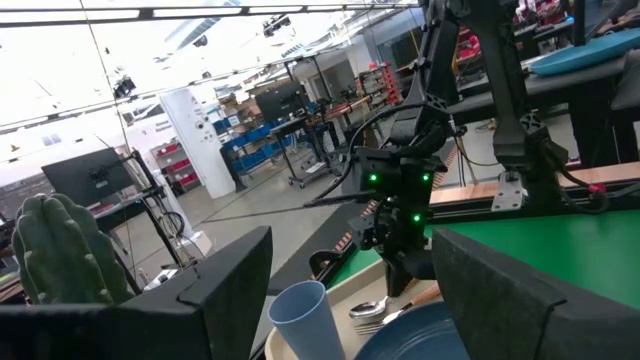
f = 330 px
> Was the camera aimed too far left to have the plate at (418, 336) centred?
Yes
> If one arm comes in from the left edge of the photo and another from the right, which arm is nearer to the plate at (418, 336), left or right?
Right
